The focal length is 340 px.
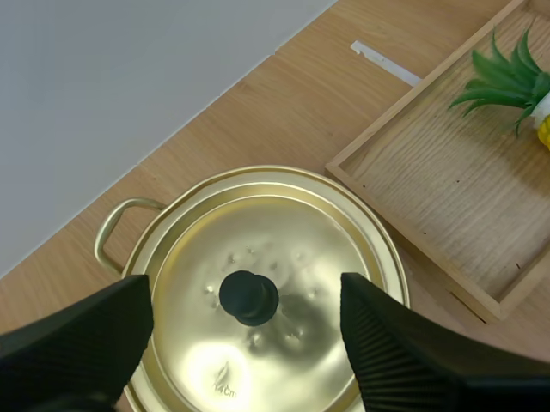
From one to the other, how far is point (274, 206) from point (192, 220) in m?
0.054

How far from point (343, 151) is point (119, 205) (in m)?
0.170

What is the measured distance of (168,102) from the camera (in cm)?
30.8

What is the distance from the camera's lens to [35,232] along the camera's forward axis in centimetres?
30.3

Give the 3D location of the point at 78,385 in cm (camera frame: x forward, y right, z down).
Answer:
(7.7, -4.7, 4.2)

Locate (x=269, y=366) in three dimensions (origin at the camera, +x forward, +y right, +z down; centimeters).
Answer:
(17.5, -0.6, 8.5)

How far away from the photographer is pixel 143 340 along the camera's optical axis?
110mm

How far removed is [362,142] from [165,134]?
0.191 m

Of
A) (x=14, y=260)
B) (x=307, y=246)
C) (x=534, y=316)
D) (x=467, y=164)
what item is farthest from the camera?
(x=14, y=260)

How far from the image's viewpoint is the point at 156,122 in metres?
0.313

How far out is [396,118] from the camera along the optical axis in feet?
0.922

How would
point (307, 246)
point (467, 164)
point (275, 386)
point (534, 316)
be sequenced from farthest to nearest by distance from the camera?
point (467, 164) → point (534, 316) → point (307, 246) → point (275, 386)

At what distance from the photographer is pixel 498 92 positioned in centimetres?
24.1

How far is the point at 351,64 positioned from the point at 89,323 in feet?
1.060

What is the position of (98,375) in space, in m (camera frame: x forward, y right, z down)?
(0.085, -0.047, 0.044)

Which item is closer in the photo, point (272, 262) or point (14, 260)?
point (272, 262)

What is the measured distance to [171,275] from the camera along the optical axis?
8.13 inches

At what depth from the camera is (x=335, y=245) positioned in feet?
0.640

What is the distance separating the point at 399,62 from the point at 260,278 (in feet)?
0.864

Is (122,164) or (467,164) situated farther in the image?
(122,164)

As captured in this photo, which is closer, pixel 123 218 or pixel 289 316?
pixel 289 316

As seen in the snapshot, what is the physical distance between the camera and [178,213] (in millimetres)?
217

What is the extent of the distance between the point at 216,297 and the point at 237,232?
41 mm
